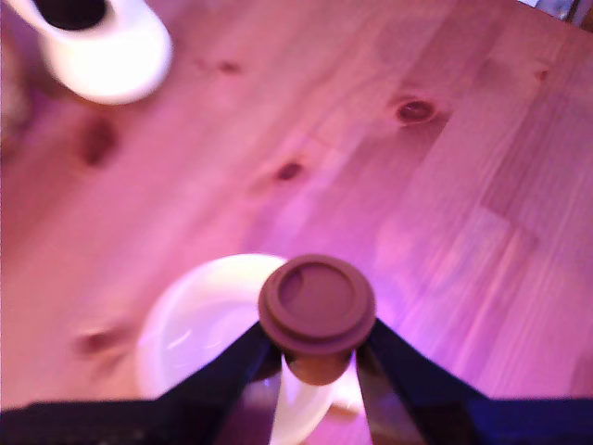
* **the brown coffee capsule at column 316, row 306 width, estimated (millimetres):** 27
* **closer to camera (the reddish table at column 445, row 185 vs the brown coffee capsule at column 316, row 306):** brown coffee capsule
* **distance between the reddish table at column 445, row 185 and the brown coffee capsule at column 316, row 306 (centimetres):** 22.4
